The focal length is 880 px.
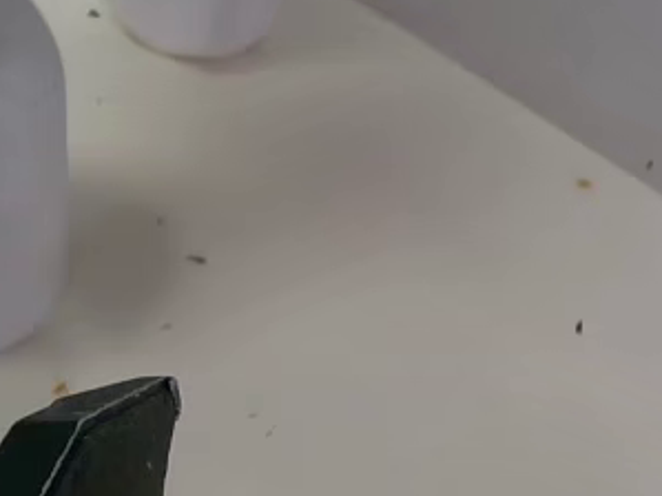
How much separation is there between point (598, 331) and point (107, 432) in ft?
1.060

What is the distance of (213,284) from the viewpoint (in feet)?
1.091

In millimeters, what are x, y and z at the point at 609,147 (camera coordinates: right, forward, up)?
(146, 453, 52)

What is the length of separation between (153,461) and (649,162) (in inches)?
16.09

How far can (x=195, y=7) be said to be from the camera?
0.397 meters

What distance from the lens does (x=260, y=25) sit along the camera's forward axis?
16.43 inches

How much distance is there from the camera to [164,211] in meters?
0.350

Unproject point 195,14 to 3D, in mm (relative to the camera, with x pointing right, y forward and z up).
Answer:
(-59, 398, 103)

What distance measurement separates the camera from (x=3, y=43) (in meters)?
0.221

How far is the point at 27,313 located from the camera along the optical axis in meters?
0.287

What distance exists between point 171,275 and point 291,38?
0.527 ft

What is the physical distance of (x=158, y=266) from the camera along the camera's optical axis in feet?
1.085

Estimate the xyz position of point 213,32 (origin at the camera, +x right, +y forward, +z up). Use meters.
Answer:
(-0.052, 0.405, 0.096)

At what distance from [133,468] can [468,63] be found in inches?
16.00

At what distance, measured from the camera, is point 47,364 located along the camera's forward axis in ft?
0.965

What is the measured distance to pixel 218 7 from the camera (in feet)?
1.305
